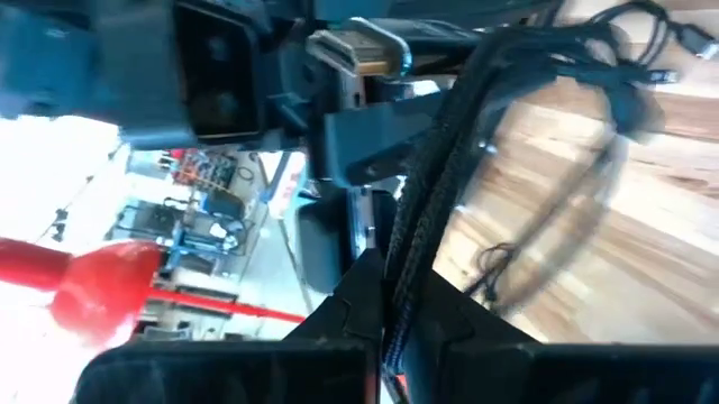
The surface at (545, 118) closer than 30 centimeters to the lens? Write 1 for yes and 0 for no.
0

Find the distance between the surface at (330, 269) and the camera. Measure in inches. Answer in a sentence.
The surface at (330, 269) has a depth from the camera of 6.2 inches.

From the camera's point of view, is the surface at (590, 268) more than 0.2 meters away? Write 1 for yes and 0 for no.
1

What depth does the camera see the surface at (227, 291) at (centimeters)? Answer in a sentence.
In this image, the depth of the surface at (227, 291) is roughly 546.0 centimeters.

